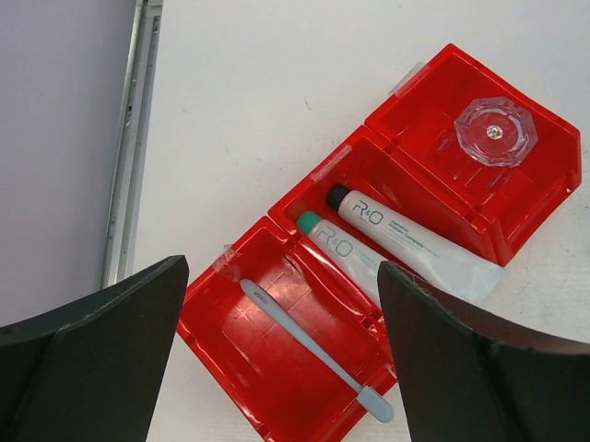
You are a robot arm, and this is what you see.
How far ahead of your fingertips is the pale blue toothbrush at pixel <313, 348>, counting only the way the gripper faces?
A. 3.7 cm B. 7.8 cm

A

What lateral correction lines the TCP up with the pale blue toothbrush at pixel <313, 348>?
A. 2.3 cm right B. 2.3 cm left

A

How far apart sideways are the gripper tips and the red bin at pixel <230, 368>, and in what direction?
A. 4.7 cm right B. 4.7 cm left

B

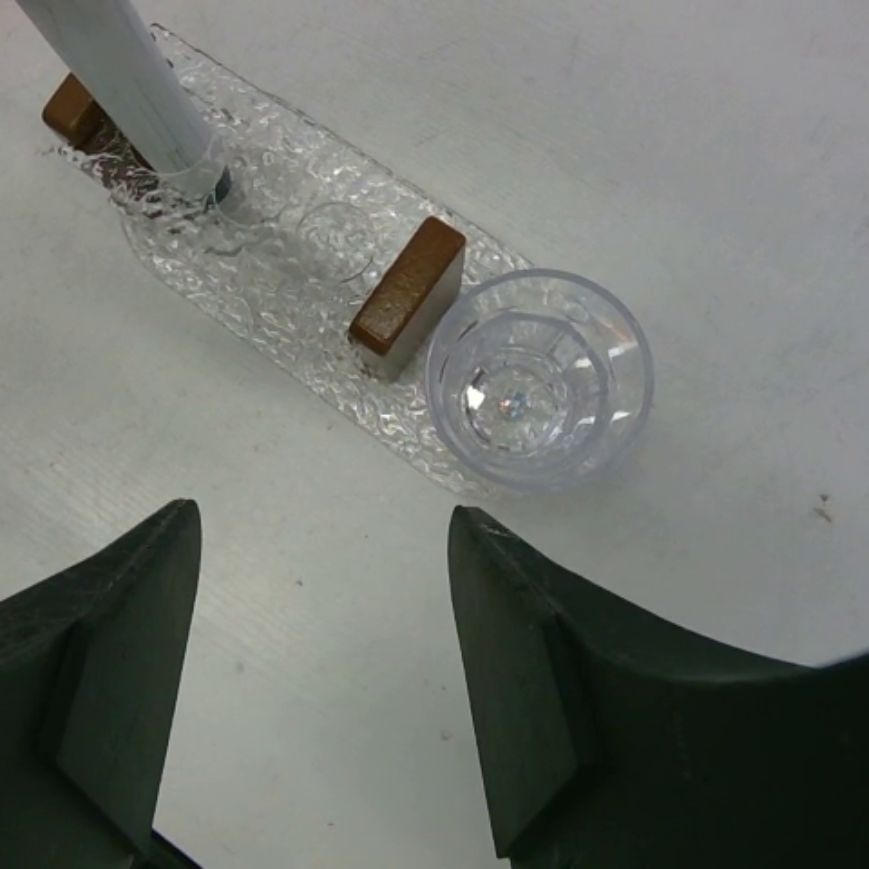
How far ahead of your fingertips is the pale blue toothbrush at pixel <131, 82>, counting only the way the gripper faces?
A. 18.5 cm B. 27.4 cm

A

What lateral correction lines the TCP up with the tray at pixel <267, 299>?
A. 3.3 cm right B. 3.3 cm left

B

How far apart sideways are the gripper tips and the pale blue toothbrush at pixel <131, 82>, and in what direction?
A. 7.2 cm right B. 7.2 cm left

B

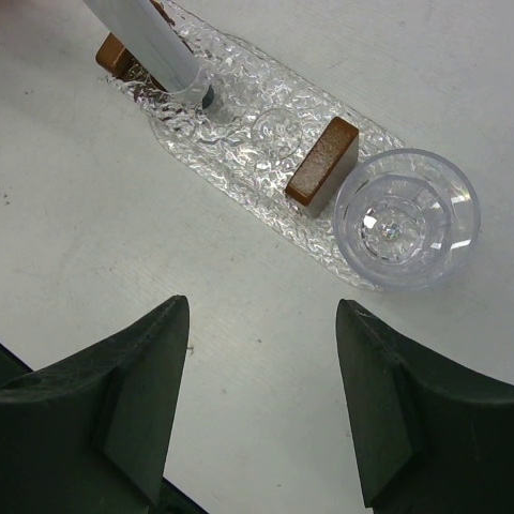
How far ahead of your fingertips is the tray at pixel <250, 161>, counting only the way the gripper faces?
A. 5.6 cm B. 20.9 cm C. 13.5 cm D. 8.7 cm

B

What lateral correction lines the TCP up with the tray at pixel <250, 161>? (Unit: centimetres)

1.3 cm left

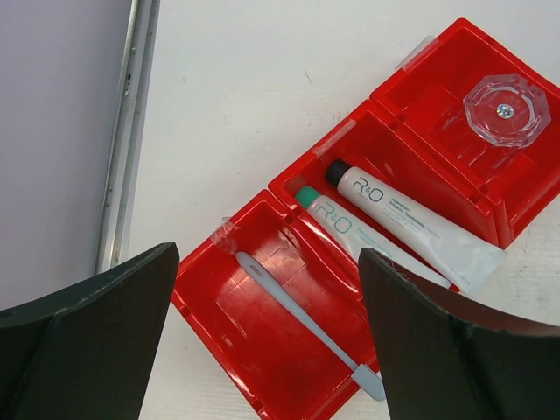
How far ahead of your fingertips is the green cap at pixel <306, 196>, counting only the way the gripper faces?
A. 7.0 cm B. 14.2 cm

B

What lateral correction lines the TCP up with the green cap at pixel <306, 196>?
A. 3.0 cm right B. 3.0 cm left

A

